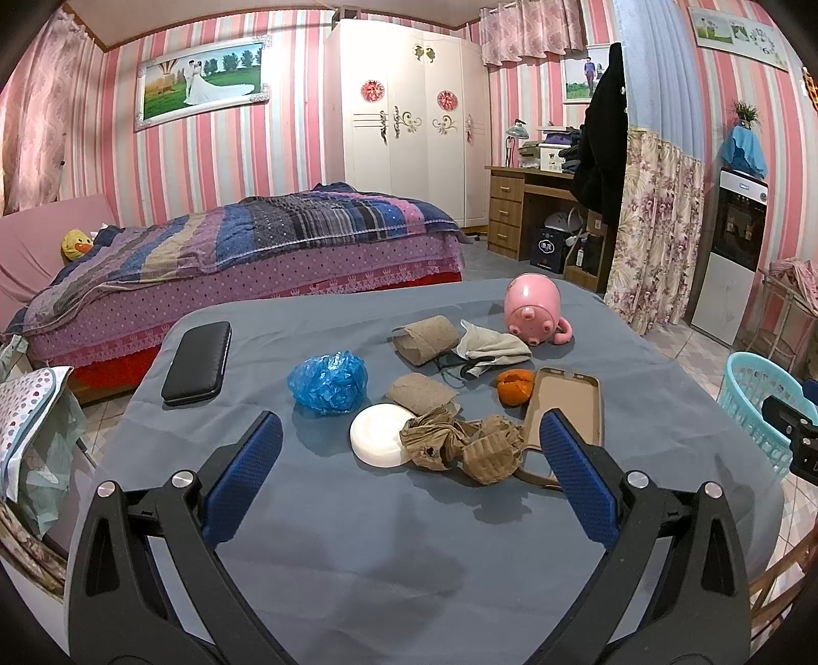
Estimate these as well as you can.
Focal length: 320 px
| the brown paper located at (422, 340) width, estimated (meters) | 0.044 |
| proximity winner the white double-door wardrobe vs the pink pig-faced ceramic mug | pink pig-faced ceramic mug |
| the brown paper located at (422, 340) estimated length (meters) | 0.069 |
